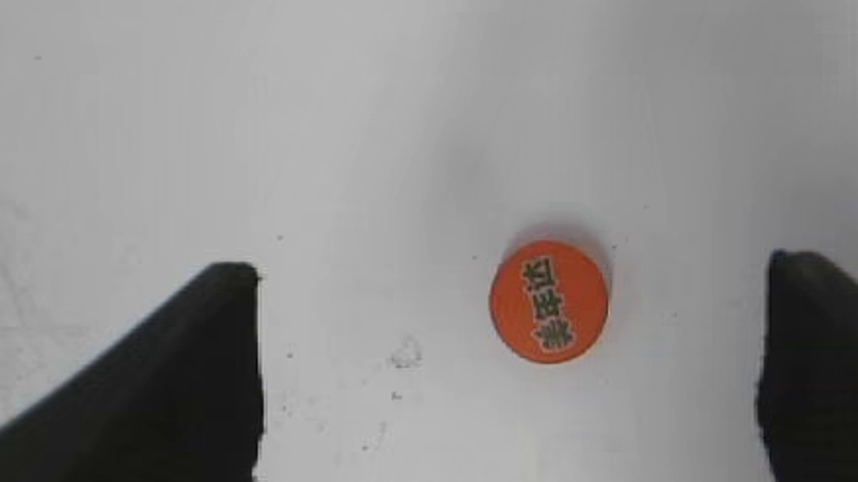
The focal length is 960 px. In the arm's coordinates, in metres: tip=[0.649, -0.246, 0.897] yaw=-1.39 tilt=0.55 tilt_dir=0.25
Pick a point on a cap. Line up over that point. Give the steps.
Cap: at (550, 303)
Going straight down, the gripper lands at: (526, 297)
Error right in the picture ≈ 0.006 m
Error up in the picture ≈ -0.002 m
Picture right, in the arm's axes = (cos(yaw), sin(yaw)) = (cos(-1.39), sin(-1.39)) = (0.180, -0.984)
Picture up, in the arm's axes = (-sin(yaw), cos(yaw)) = (0.984, 0.180)
Move = error right × picture right + error up × picture up = 0.006 × (0.180, -0.984) + (-0.002) × (0.984, 0.180) = (-0.001, -0.006) m
Goal = tip + move = (0.649, -0.246) + (-0.001, -0.006) = (0.648, -0.252) m
Length of the move = √((-0.001)² + (-0.006)²) = 0.006 m
Lined up already (within 0.02 m)? 0.006 < 0.02, so yes
